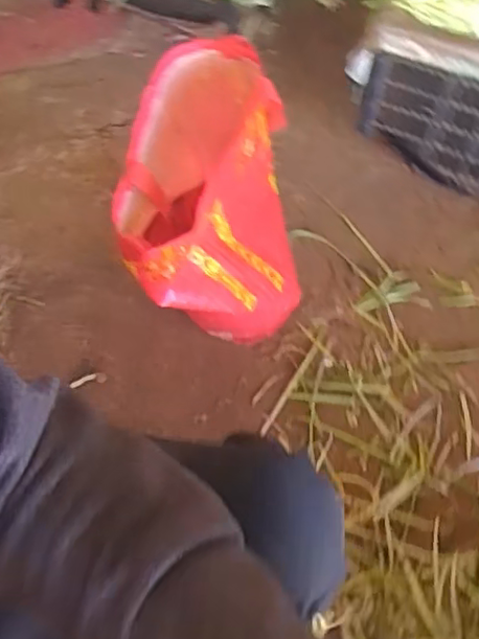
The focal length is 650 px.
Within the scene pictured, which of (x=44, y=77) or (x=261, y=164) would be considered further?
(x=44, y=77)

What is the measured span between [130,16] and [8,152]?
45.2cm

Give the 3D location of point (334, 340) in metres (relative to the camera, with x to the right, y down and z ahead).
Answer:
(0.152, 0.031, 1.042)

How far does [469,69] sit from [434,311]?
41.6 cm

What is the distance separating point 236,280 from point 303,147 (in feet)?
1.672

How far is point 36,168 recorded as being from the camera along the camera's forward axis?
3.993 feet

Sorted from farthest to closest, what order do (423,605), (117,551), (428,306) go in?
(428,306)
(423,605)
(117,551)

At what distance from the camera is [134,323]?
3.423 feet

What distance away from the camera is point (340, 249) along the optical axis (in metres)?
1.160

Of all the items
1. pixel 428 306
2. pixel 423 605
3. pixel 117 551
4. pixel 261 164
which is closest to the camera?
pixel 117 551

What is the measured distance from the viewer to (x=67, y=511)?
367 mm

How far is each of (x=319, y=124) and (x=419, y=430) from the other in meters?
0.674

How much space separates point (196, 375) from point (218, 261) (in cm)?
21.0

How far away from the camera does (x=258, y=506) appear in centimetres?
43.5

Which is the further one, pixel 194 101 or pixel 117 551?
pixel 194 101

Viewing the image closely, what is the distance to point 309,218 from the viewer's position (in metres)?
1.186

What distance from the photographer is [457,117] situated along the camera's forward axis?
1.128m

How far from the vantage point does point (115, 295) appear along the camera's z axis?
41.99 inches

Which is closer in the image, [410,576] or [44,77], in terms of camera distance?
[410,576]

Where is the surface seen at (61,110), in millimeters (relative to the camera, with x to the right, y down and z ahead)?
(-366, -429, 1295)

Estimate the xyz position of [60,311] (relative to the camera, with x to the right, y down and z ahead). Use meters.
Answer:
(-0.284, -0.016, 1.047)

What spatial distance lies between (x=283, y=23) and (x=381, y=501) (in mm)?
1045

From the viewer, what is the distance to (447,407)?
988 mm
